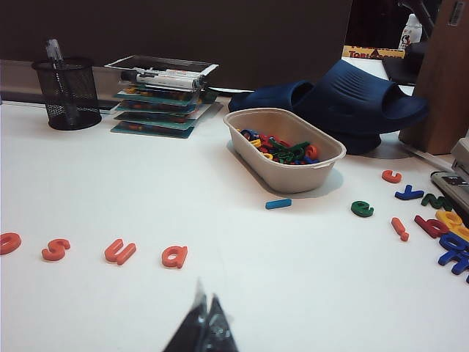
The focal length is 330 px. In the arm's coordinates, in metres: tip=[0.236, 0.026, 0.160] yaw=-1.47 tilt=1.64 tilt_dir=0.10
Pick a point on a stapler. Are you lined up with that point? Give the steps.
Stapler: pixel (453, 183)
Spot straight below the gripper: below the image
Error right in the image ≈ 0.277 m
Error up in the image ≈ 0.309 m
Image right, in the arm's axes = (cos(yaw), sin(yaw)) = (cos(-1.47), sin(-1.47)) = (0.101, -0.995)
Image up, in the arm's axes = (-sin(yaw), cos(yaw)) = (0.995, 0.101)
Move = error right * image right + error up * image up = 0.277 * (0.101, -0.995) + 0.309 * (0.995, 0.101) = (0.335, -0.244) m
Goal = tip + move = (0.236, 0.026) + (0.335, -0.244) = (0.571, -0.218) m
Length of the move = sqrt(0.335^2 + (-0.244)^2) = 0.414 m
Lined up (within 0.02 m)? 0.414 >= 0.02, so no
